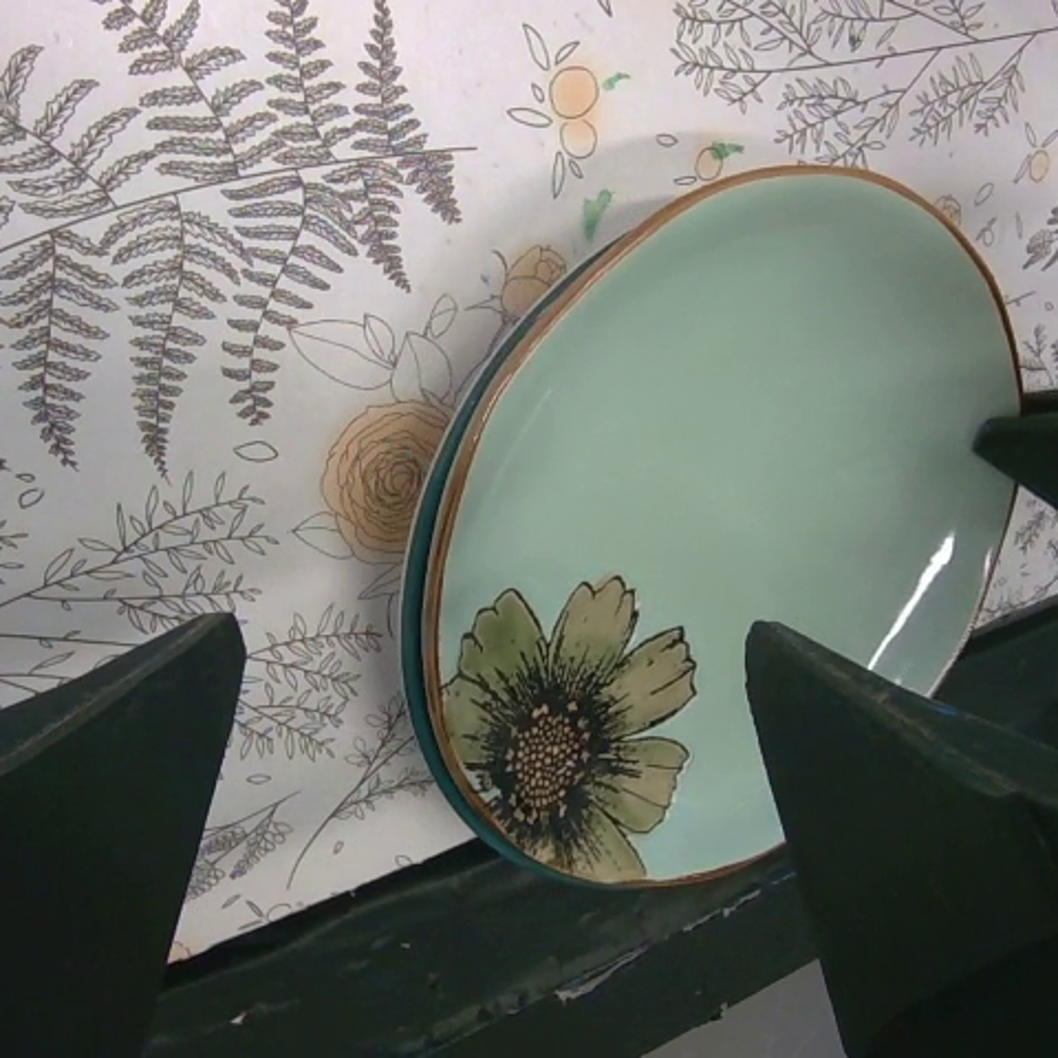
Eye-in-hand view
Let's figure out how wide the teal plate at (x=719, y=441) is.
Just about 19.6 centimeters.
What's the camera depth reading for the teal plate at (x=719, y=441)?
The depth is 23.2 centimeters.
